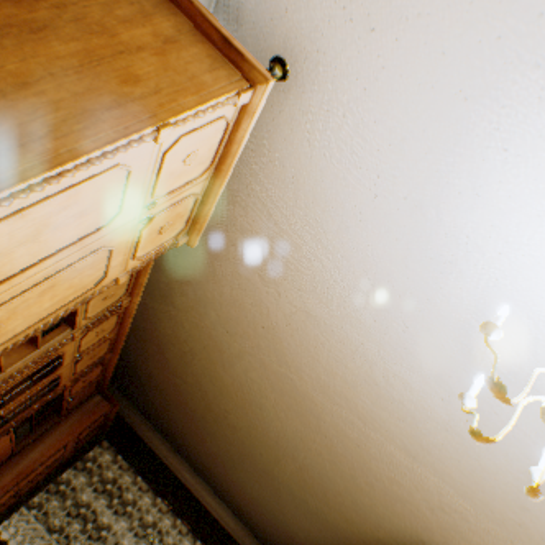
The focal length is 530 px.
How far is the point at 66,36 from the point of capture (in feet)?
7.08

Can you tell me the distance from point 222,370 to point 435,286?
3.27 meters

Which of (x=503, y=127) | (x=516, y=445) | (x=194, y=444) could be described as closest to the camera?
(x=503, y=127)

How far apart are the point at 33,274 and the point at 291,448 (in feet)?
13.7

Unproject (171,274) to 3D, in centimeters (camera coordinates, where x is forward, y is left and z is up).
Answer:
(547, 99, -3)

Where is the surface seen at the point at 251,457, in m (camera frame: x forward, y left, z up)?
(6.72, 0.23, -2.35)

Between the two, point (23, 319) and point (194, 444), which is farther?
point (194, 444)

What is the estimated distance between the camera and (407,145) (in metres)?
2.82

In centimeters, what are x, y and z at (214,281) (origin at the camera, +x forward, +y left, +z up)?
(499, 51, -9)

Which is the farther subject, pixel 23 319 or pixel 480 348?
pixel 480 348

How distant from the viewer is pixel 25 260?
7.27ft

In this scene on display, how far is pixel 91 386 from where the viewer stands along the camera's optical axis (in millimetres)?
6340

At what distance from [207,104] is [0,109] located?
76 cm

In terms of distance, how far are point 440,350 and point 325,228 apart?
1145 mm

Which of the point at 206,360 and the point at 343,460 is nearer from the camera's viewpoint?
the point at 343,460

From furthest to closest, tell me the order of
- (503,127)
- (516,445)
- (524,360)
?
(516,445) → (524,360) → (503,127)

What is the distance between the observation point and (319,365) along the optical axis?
457cm

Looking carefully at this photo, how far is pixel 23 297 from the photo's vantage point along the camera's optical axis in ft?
8.15

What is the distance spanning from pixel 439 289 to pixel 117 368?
626 centimetres

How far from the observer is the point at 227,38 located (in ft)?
7.92

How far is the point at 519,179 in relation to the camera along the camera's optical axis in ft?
8.17

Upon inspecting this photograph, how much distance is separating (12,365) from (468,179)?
135 inches

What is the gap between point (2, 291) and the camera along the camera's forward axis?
229cm
